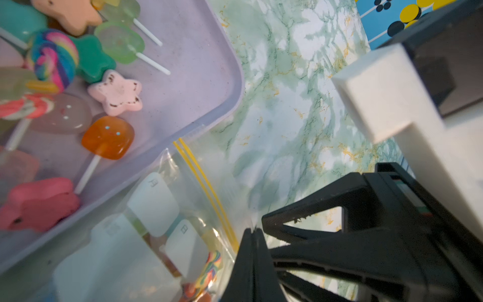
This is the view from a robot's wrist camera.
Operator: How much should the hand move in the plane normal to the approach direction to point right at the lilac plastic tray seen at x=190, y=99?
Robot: It's 0.045 m left and 0.057 m up.
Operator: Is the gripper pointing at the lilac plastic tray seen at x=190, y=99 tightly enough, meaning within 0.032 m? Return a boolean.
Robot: False
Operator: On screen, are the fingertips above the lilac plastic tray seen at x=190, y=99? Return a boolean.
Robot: False.
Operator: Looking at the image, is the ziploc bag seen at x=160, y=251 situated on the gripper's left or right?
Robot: Hmm, left.
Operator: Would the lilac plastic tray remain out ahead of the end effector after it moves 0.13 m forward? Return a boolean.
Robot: False
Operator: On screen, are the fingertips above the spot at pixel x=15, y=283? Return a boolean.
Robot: True.
